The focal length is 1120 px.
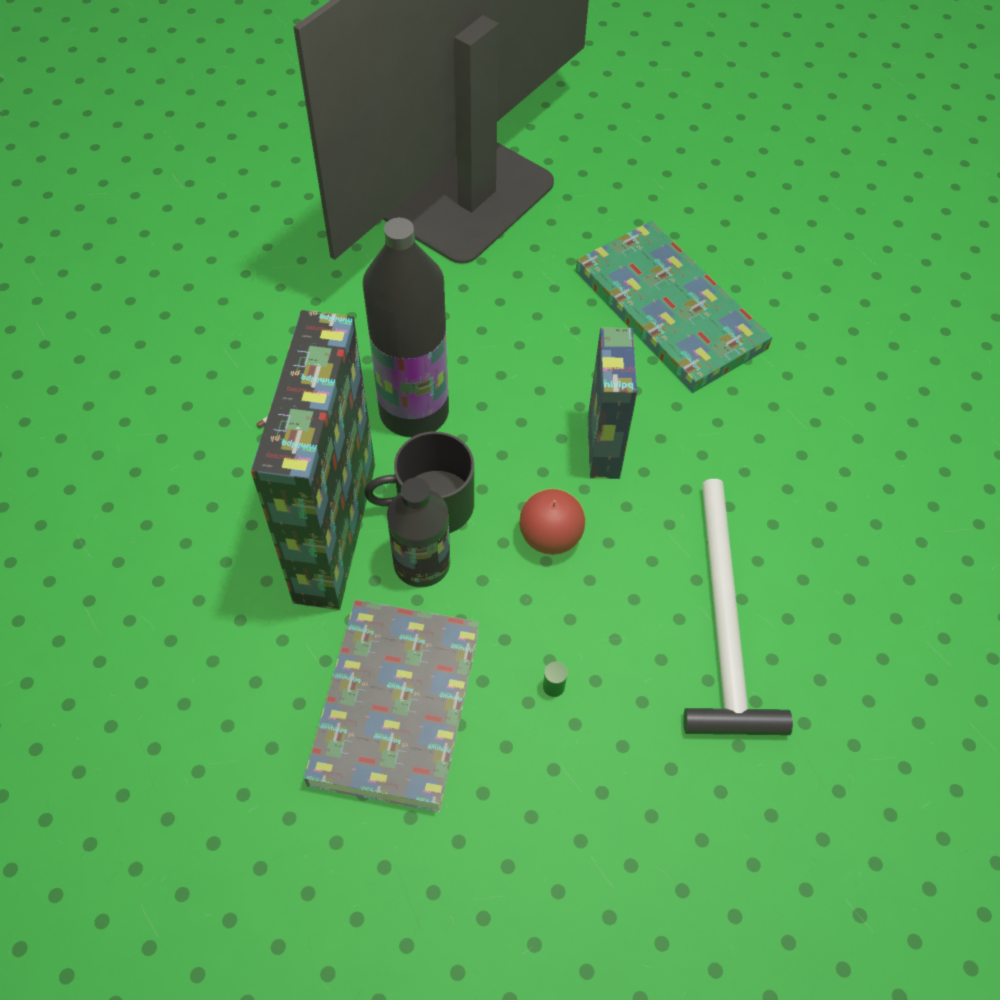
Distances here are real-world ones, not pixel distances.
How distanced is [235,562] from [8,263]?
582 mm

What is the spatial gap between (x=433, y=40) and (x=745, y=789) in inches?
36.08

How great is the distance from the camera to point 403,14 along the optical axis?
1.25m

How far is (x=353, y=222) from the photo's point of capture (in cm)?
139.4

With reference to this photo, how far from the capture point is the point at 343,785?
1.13 meters

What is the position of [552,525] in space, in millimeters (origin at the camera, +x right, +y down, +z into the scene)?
(58, 28, 1247)

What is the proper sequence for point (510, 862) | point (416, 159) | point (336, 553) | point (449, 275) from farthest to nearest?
point (449, 275), point (416, 159), point (336, 553), point (510, 862)

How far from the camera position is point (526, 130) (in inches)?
65.95

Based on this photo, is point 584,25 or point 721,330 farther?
point 584,25

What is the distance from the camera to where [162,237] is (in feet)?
5.09

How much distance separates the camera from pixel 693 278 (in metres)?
1.49

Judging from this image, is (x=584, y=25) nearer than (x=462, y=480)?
No

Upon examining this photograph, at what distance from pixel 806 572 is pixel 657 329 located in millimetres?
371

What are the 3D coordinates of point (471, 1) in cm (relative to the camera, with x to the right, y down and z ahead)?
(-3.4, -59.4, 133.9)

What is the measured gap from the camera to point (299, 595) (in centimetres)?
124.2

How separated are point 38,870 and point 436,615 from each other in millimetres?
469

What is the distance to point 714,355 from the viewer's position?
142.6 cm
